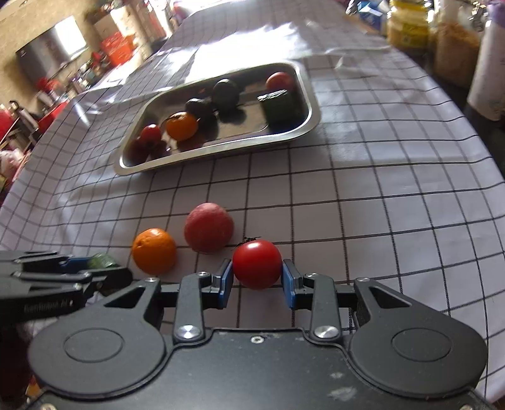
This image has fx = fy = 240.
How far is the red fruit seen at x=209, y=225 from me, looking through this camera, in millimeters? 171 millimeters
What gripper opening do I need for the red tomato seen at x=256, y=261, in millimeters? 27 millimeters
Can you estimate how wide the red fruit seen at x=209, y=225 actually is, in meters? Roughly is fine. 0.04 meters
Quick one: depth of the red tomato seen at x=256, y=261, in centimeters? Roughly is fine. 12 centimeters
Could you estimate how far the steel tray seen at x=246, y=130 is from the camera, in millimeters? 272 millimeters
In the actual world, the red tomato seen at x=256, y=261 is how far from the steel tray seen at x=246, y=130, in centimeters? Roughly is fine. 19 centimeters
